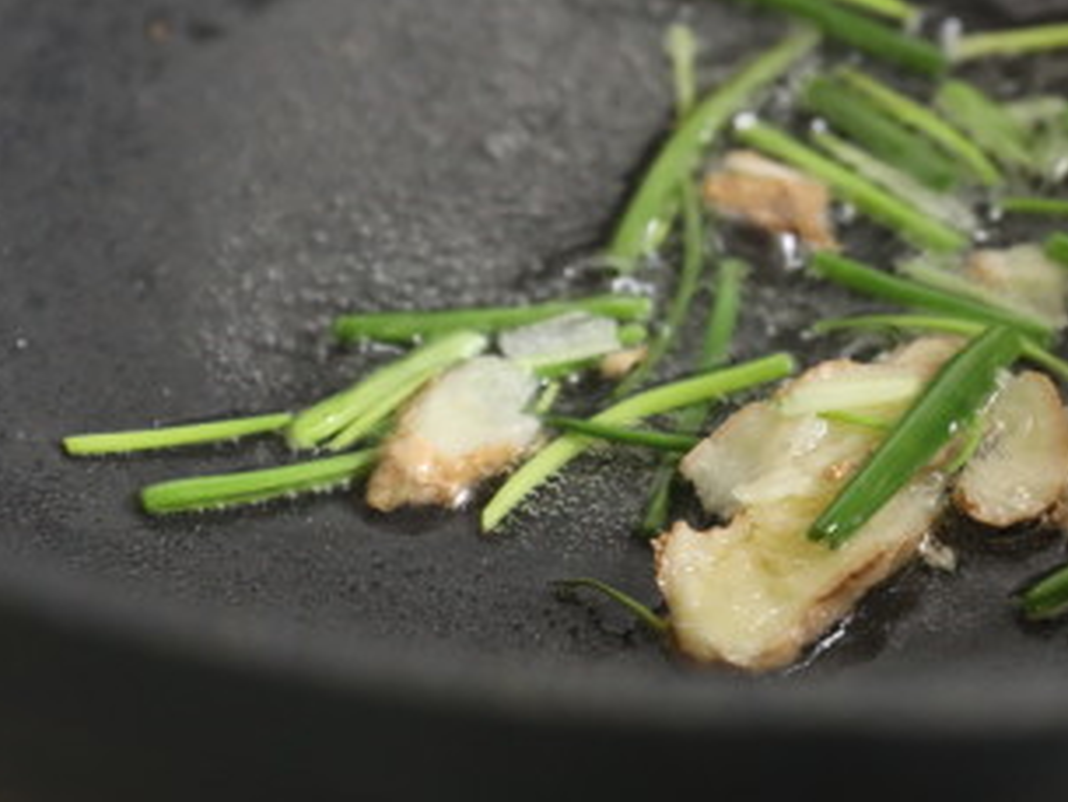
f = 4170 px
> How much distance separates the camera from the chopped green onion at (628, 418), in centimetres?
53.7 cm from the camera.
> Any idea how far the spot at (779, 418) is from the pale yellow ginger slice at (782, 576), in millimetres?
Roughly 26 mm in a straight line.
